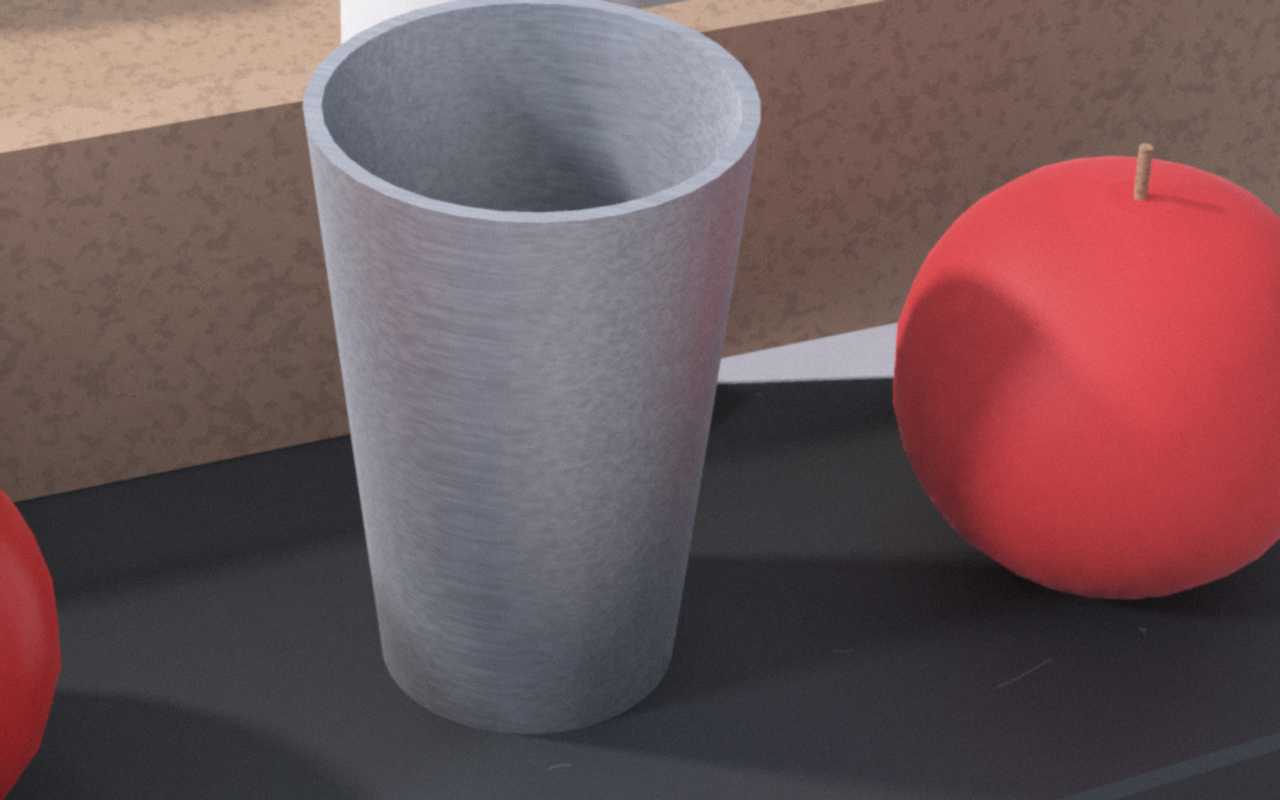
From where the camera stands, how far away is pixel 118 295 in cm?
68.8

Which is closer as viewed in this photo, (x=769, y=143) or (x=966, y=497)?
(x=966, y=497)

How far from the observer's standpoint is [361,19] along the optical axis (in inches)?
29.68

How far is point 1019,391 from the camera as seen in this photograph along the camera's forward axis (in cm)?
64.6

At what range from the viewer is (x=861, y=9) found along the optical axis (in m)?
0.72

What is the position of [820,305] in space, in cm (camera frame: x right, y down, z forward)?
(3.6, -1.9, 75.2)

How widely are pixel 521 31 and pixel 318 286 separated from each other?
85 millimetres

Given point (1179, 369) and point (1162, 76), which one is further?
point (1162, 76)

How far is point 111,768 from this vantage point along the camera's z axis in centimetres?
64.1

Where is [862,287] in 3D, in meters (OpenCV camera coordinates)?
(0.045, -0.023, 0.754)

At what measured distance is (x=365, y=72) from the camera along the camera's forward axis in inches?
24.74

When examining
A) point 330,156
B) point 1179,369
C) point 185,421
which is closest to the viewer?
point 330,156

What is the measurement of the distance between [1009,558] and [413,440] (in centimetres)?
11.7

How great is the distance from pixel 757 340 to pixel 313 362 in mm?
94

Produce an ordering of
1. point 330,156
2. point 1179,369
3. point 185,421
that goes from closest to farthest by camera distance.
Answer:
point 330,156, point 1179,369, point 185,421

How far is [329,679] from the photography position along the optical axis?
66.3 cm

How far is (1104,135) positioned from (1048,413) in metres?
0.13

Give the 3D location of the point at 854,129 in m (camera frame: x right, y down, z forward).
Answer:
(0.042, -0.053, 0.731)

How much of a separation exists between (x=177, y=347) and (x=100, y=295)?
0.066 ft

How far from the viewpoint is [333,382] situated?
717 millimetres

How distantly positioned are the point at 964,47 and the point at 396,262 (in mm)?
177

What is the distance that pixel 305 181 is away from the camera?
690mm
